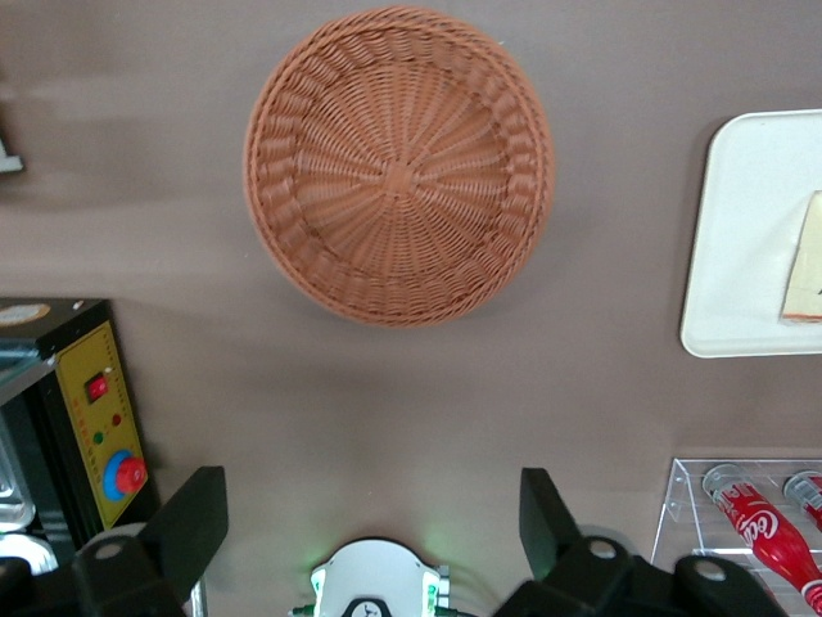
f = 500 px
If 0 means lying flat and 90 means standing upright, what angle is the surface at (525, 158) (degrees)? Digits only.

63

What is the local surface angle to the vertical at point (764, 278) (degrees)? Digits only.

90

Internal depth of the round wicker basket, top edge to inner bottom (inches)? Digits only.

1.8

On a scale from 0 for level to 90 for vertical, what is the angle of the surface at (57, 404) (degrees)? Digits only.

85

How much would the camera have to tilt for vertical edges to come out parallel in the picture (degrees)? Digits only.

68

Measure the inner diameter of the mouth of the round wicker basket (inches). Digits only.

10.7

